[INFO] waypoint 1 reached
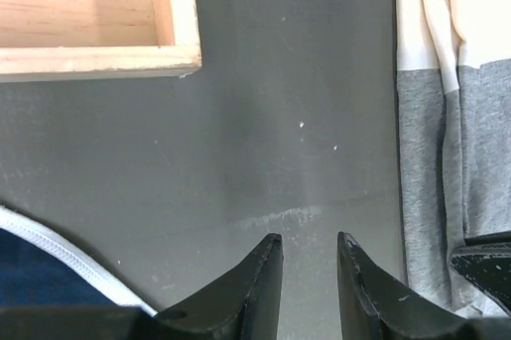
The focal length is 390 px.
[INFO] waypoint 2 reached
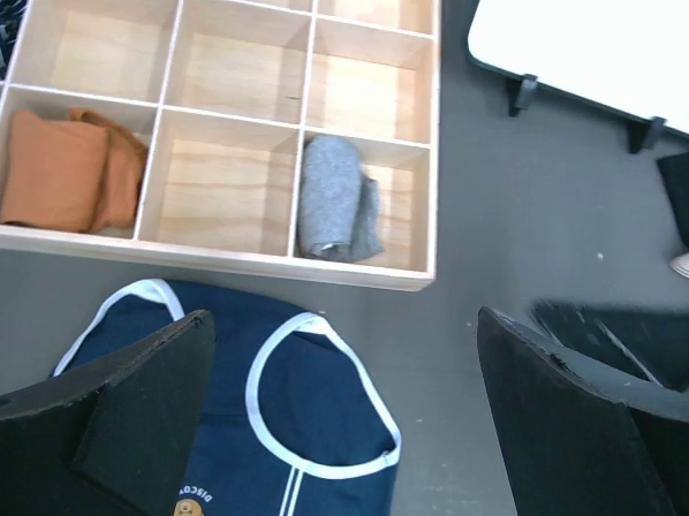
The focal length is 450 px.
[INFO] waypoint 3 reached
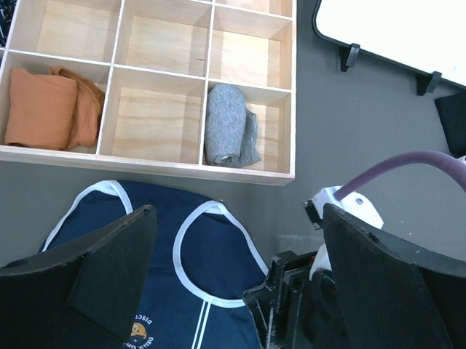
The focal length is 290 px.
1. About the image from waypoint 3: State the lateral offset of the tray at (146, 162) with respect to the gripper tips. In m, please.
0.101m left
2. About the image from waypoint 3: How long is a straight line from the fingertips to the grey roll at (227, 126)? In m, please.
0.205m
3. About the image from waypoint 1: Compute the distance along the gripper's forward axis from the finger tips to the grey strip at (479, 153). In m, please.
0.071m
